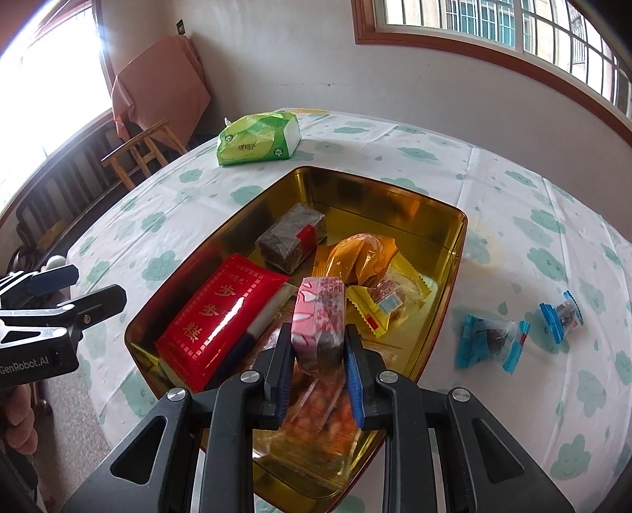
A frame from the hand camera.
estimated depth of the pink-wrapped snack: 11 cm
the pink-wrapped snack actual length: 5 cm
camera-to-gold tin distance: 21 cm
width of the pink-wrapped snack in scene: 2 cm
